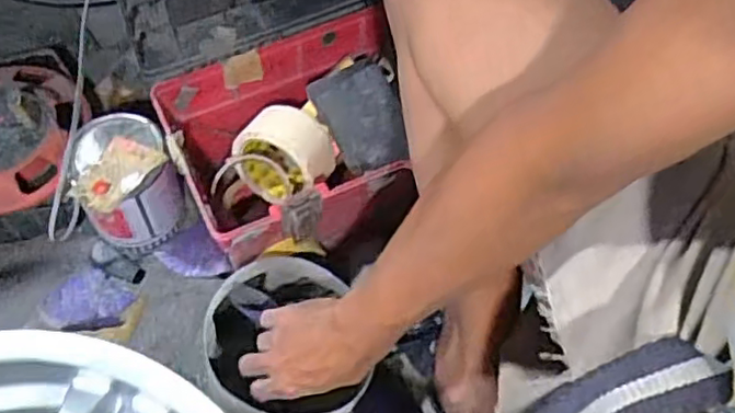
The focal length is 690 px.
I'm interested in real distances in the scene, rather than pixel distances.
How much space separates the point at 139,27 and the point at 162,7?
38 mm

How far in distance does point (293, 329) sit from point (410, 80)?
0.789ft

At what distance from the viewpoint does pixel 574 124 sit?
35.0 centimetres

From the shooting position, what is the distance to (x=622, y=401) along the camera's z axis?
0.38 m

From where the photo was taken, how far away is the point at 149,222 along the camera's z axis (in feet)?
2.29

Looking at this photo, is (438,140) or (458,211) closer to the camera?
(458,211)

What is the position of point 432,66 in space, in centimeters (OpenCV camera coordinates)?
(4.4, -10.0, 49.1)

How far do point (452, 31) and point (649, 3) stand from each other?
0.556ft

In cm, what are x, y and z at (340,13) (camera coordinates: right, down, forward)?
(-3.2, -21.2, 74.4)

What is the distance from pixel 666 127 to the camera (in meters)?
0.33

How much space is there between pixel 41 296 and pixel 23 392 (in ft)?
0.75

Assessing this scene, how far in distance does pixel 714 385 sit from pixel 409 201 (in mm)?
387

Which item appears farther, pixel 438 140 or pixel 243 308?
pixel 243 308

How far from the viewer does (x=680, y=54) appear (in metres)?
0.30

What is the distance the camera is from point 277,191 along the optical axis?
2.405 feet

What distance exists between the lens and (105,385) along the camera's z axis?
0.51m

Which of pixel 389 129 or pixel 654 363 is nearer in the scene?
pixel 654 363

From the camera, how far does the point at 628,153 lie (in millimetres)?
349

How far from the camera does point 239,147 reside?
2.276 ft

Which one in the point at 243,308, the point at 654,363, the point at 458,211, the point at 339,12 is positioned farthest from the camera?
the point at 339,12

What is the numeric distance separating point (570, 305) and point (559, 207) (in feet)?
0.26

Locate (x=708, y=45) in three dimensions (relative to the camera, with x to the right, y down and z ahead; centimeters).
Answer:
(13.6, -6.6, 29.6)

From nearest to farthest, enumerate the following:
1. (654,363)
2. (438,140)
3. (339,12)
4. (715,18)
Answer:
(715,18) → (654,363) → (438,140) → (339,12)
